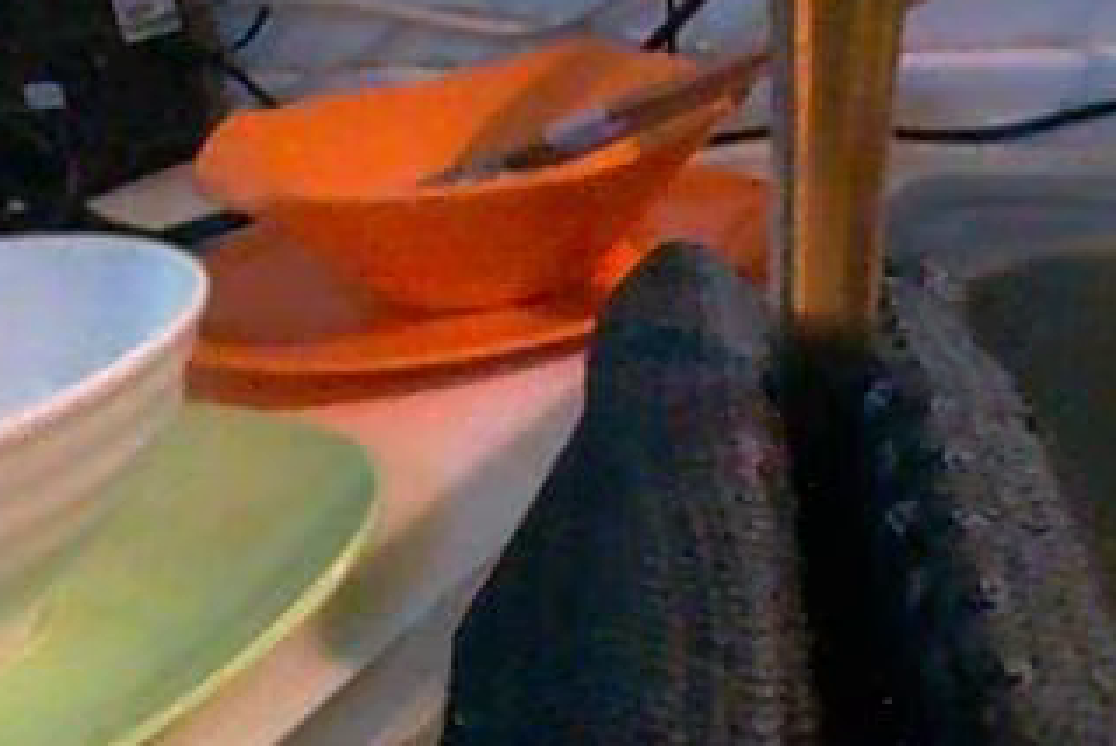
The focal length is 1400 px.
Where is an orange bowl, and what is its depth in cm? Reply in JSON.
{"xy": [295, 166], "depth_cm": 52.0}
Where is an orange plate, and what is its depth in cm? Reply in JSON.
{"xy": [281, 323], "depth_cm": 47.1}
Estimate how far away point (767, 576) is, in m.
0.064
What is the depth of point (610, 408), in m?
0.077
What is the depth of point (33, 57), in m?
0.705
